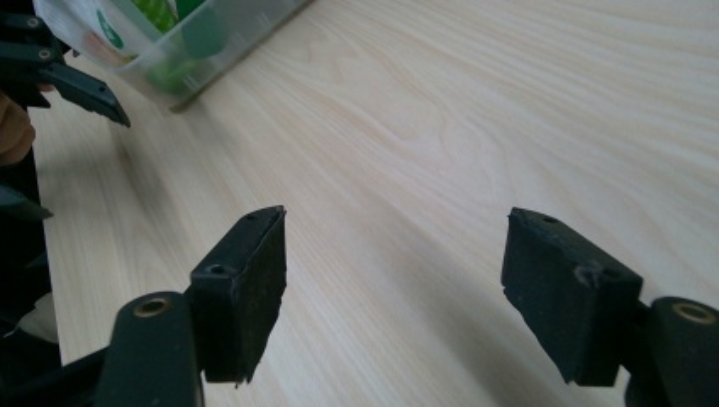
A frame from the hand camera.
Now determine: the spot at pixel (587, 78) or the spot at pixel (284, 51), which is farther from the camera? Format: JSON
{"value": "spot at pixel (284, 51)"}
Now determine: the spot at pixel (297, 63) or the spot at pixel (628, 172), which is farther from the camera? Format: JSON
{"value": "spot at pixel (297, 63)"}
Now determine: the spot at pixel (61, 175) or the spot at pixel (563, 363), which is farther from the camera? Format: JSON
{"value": "spot at pixel (61, 175)"}
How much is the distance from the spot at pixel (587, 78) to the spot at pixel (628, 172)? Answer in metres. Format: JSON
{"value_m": 0.055}
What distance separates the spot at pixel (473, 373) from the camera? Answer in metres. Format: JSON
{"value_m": 0.136}
